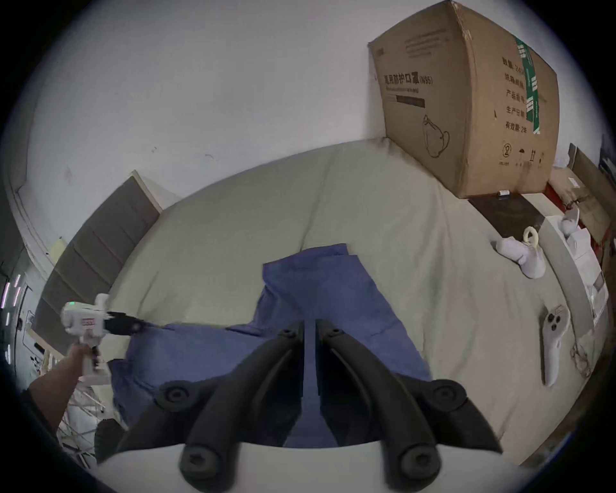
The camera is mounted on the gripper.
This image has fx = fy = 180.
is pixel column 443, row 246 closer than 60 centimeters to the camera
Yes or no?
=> yes
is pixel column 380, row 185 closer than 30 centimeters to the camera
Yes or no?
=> no
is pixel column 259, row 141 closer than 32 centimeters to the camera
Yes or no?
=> no
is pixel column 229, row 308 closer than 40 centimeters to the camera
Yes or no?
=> yes
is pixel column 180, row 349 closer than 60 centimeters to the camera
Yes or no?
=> yes
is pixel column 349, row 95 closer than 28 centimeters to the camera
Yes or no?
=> no
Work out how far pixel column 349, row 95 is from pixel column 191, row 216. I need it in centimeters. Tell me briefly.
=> approx 90 centimeters
